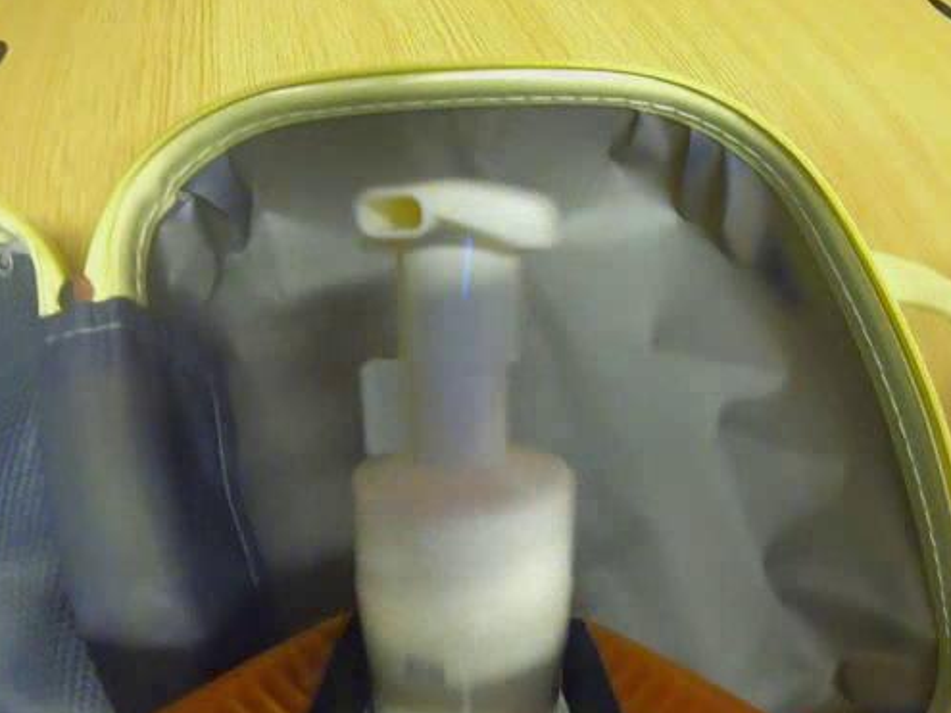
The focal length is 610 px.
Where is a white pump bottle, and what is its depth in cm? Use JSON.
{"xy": [462, 498], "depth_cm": 10.2}
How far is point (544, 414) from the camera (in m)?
0.219
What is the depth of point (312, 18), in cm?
28.2
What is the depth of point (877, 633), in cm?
16.9
